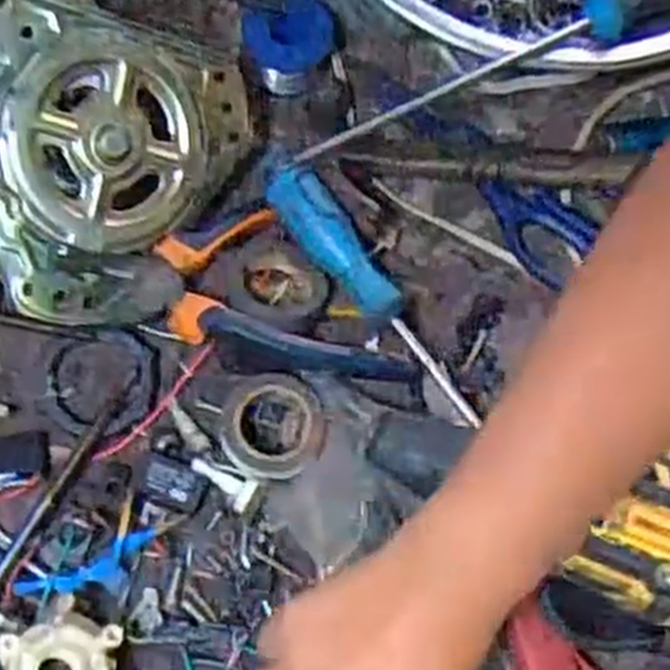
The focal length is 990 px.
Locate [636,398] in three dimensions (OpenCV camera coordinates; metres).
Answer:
(0.109, 0.023, 0.372)

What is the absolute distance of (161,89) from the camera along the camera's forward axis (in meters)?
0.487

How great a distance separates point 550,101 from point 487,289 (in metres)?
0.133

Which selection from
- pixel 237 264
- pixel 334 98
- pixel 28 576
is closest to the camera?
pixel 28 576

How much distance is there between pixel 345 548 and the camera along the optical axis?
1.601 ft

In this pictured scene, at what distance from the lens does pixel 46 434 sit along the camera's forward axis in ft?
1.664

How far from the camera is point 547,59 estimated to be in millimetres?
549

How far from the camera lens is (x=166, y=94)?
48.9 cm

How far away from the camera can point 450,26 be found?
0.546 meters

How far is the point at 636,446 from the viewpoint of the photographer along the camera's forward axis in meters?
0.377

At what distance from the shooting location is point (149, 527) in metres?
0.486

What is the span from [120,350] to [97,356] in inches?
0.51

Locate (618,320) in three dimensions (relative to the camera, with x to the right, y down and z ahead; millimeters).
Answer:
(100, -5, 366)

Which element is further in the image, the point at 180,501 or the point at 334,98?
the point at 334,98

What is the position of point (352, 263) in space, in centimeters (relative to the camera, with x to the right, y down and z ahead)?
(0.8, -3.7, 51.5)

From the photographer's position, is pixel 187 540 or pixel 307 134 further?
pixel 307 134

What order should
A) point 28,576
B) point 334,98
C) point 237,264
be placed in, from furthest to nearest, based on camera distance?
1. point 334,98
2. point 237,264
3. point 28,576

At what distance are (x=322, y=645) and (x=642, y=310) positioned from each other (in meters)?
0.181

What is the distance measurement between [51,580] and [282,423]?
0.142m

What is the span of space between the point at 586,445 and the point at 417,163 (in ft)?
0.762

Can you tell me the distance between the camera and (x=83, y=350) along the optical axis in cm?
51.8

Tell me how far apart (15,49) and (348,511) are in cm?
27.7

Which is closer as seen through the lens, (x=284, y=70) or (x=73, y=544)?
(x=73, y=544)
